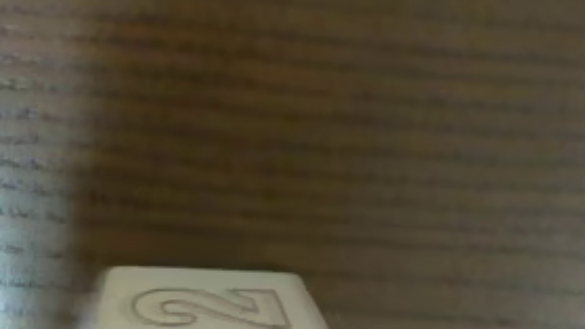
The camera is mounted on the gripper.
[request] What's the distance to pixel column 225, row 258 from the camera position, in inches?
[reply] roughly 4.1 inches
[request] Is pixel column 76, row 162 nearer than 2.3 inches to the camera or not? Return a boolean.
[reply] false
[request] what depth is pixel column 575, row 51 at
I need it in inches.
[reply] roughly 4.2 inches
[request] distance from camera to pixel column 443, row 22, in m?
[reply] roughly 0.102 meters
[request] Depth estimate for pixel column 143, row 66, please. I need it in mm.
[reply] roughly 95 millimeters
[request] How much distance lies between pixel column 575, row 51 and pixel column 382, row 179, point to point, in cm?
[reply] roughly 3.3 centimeters
